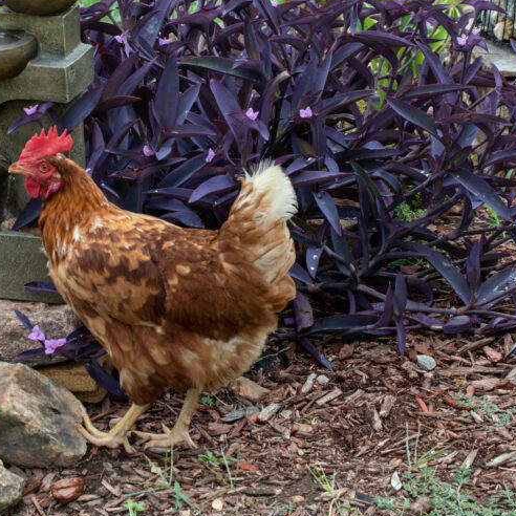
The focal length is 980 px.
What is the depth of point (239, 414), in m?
3.38
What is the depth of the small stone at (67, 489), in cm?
300.2
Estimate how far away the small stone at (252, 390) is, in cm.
346.7
